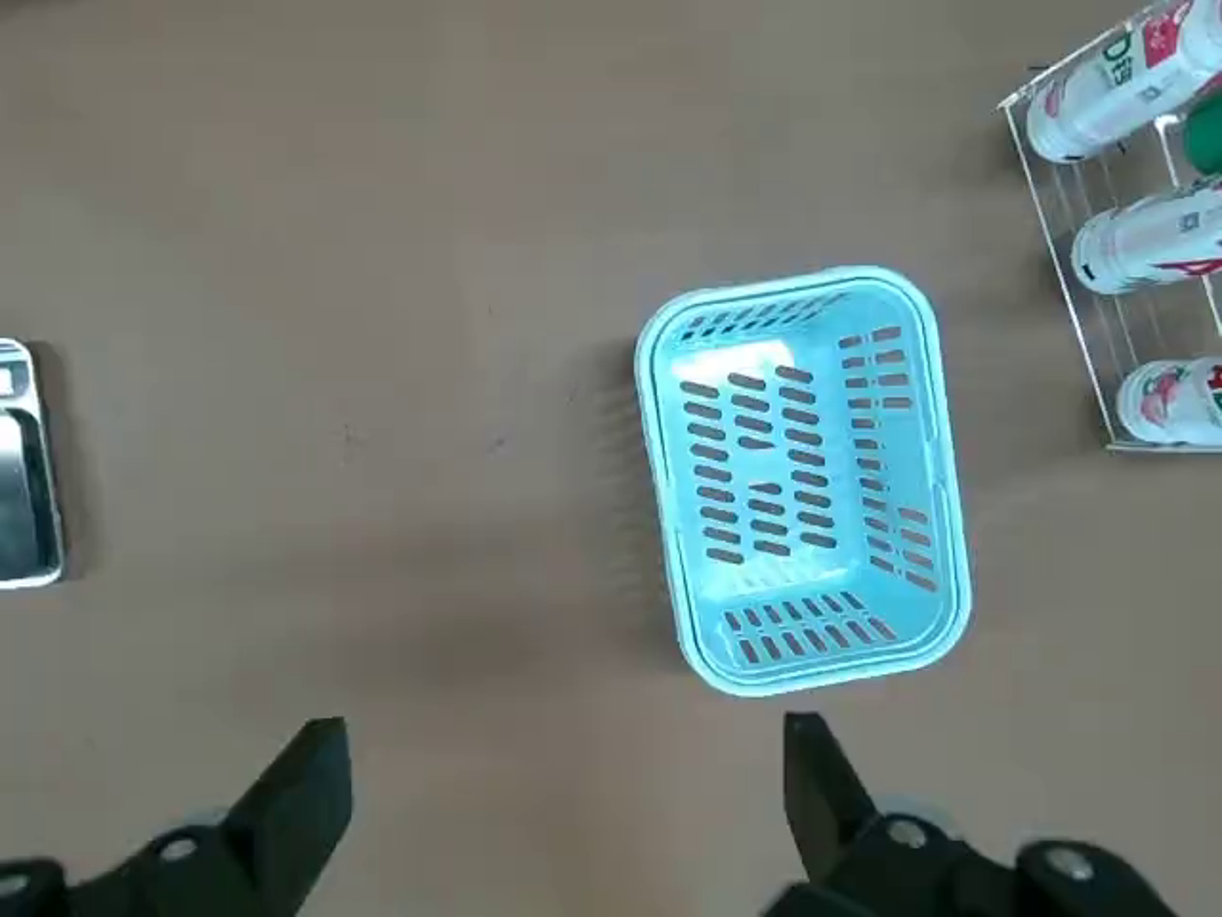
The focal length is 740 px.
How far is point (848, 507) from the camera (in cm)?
63.7
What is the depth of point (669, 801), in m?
0.66
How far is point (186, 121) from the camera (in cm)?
60.7
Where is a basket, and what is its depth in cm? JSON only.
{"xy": [650, 440], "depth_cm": 48.6}
